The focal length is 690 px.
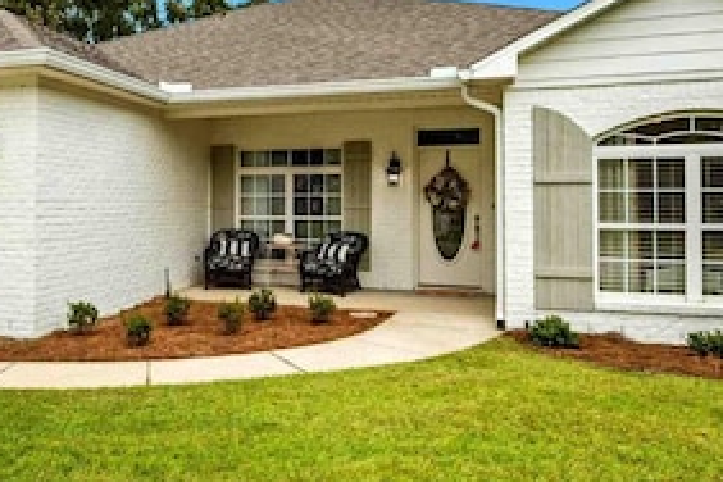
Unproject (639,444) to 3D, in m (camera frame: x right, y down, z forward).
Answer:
(1.63, 1.21, 4.68)

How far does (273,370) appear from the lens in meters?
5.97

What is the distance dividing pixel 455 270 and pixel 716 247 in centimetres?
375

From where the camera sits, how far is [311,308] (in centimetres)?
785

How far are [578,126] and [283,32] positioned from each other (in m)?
5.76

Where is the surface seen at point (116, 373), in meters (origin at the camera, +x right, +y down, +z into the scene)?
(-2.11, 1.11, 5.72)

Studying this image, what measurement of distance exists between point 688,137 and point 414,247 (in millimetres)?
4166

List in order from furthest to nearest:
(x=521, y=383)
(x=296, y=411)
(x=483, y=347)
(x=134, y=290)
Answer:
(x=134, y=290)
(x=483, y=347)
(x=521, y=383)
(x=296, y=411)

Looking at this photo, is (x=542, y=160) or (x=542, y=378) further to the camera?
(x=542, y=160)

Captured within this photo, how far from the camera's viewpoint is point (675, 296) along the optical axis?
25.2ft

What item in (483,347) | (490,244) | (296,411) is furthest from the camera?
(490,244)

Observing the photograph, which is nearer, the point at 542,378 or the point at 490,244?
the point at 542,378

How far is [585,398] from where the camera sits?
5.57 meters

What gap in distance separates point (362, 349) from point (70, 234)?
3399mm

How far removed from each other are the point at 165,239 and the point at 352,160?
9.99 feet

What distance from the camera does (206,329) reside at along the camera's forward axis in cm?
744

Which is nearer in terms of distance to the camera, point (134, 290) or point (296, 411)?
point (296, 411)

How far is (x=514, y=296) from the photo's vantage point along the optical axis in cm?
795

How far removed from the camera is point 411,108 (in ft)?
32.9

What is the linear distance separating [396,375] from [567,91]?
12.1ft

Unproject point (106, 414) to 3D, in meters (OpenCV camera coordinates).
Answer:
(-1.79, 1.19, 4.66)

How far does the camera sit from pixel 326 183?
10.7 m

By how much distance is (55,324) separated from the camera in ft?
23.1
